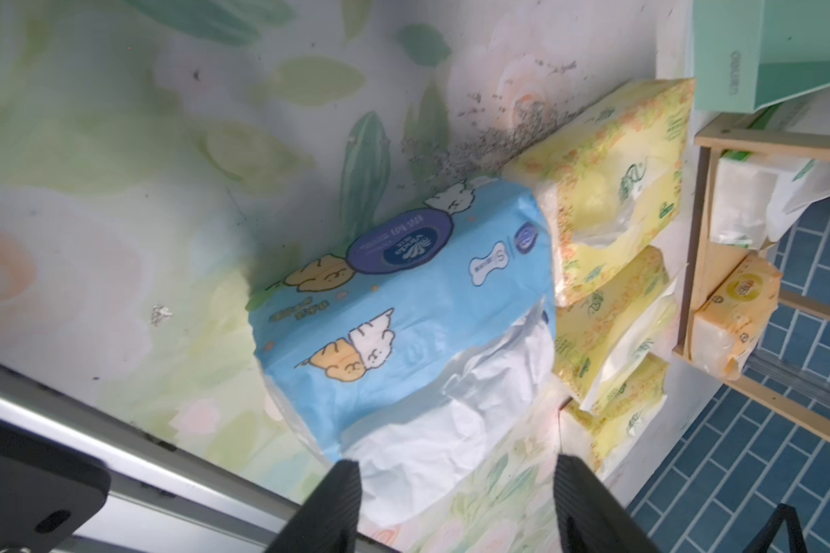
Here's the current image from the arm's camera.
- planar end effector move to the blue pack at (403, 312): left: 0.9 in; up: 0.4 in
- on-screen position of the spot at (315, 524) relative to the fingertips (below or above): below
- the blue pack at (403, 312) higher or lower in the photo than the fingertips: higher
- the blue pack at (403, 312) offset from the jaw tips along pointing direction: 2.2 in
